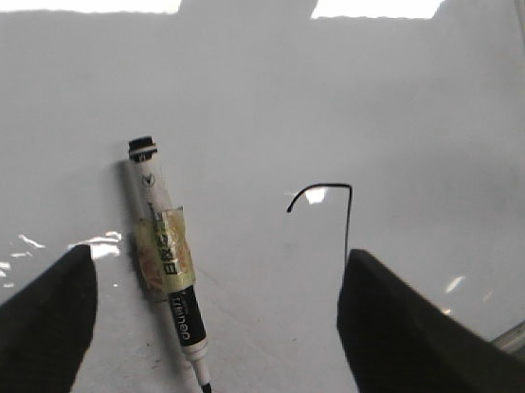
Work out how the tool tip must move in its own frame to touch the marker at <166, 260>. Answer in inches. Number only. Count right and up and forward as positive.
(-1.1, -2.6, 4.2)
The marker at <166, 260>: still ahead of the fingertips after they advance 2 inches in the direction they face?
yes
